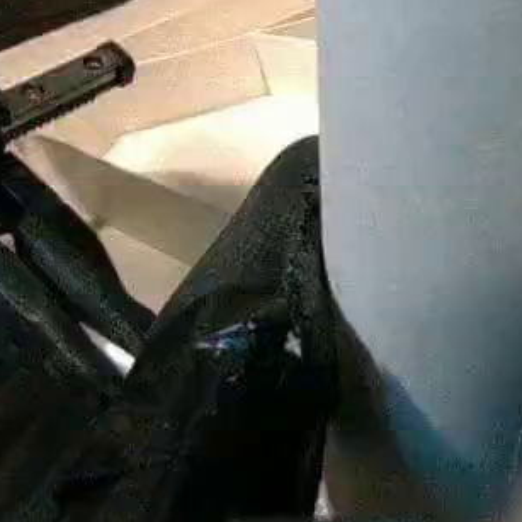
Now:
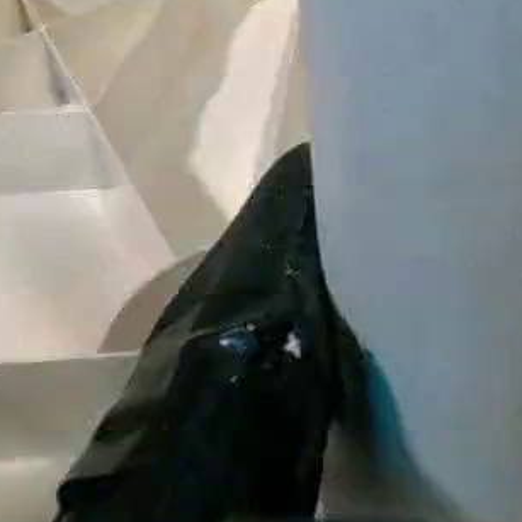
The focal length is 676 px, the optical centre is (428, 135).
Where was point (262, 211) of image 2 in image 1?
on the gripper
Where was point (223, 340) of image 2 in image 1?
on the gripper
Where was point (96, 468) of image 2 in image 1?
on the gripper
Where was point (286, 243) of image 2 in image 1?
on the gripper
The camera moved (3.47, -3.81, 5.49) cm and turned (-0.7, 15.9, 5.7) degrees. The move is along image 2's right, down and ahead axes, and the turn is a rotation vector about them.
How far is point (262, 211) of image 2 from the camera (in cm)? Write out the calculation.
Match in image 1: it moves with the camera, so can't triangulate
Depth ≈ 7.6 cm
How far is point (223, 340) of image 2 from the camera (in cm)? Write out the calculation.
Match in image 1: it moves with the camera, so can't triangulate
Depth ≈ 5.8 cm
